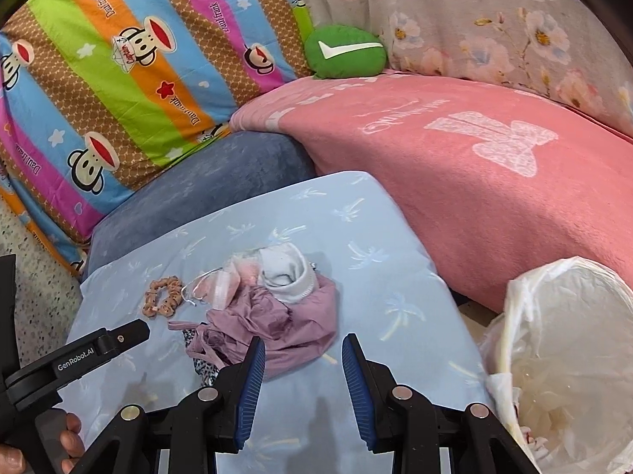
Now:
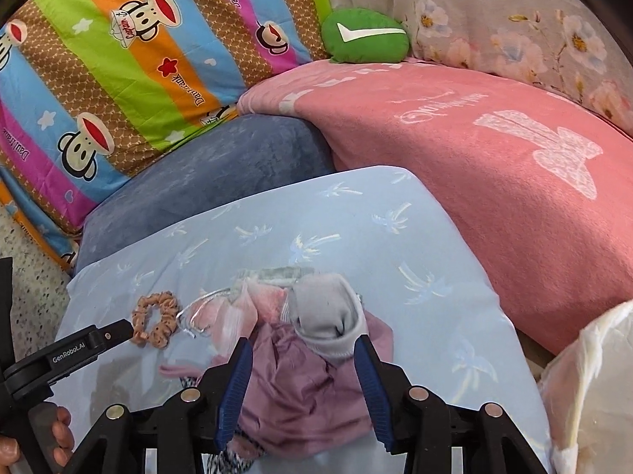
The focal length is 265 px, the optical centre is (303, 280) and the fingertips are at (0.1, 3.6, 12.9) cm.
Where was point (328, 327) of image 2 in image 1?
[282, 275]
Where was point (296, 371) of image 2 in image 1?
[265, 313]
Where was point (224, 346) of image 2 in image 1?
[216, 301]
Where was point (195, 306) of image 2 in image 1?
[195, 282]
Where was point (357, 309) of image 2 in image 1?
[304, 265]
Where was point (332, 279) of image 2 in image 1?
[286, 245]
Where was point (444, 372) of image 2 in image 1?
[378, 315]
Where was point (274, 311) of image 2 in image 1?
[252, 278]
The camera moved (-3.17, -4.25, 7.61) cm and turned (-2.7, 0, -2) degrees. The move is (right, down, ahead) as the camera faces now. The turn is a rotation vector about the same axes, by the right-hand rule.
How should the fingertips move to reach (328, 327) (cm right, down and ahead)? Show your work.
Same point in image 1: (282, 275)
Lens distortion: small
Corrected for the turn = (282, 275) rotated by (2.7, 0, 2) degrees = (282, 262)
Parallax in y = 262 - 327 = -65 px
Pixels from centre = 262 - 280 = -18 px
Depth = (focal length * move down - pixels from centre * move ahead) / parallax = (265 * (-4.25) - (-18) * 7.61) / (-65) = (-1126.25 - (-136.98)) / (-65) = -989.27 / (-65) = 15.2 cm
Right of the camera = (x - centre x) * depth / focal length = (328 - 303) * 15.2 / 265 = 1.4 cm
Down from the camera = (y - centre y) * depth / focal length = (327 - 280) * 15.2 / 265 = 2.7 cm
Offset = (right, down, depth) - fingertips = (1.4, 2.7, 15.2) - (0.1, 3.6, 12.9) = (1.3, -0.9, 2.3) cm
Between the fingers? no
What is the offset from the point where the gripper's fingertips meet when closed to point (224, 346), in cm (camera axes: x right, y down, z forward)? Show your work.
Same point in image 1: (216, 301)
Lens distortion: small
Corrected for the turn = (216, 301) rotated by (2.7, 0, 2) degrees = (216, 285)
Parallax in y = 285 - 346 = -61 px
Pixels from centre = 285 - 280 = 5 px
Depth = (focal length * move down - pixels from centre * move ahead) / parallax = (265 * (-4.25) - 5 * 7.61) / (-61) = (-1126.25 - 38.05) / (-61) = -1164.3 / (-61) = 19.1 cm
Right of the camera ≈ -6.0 cm
Down from the camera ≈ 5.0 cm
Offset = (right, down, depth) - fingertips = (-6.0, 5.0, 19.1) - (0.1, 3.6, 12.9) = (-6.1, 1.4, 6.2) cm
Between the fingers? no
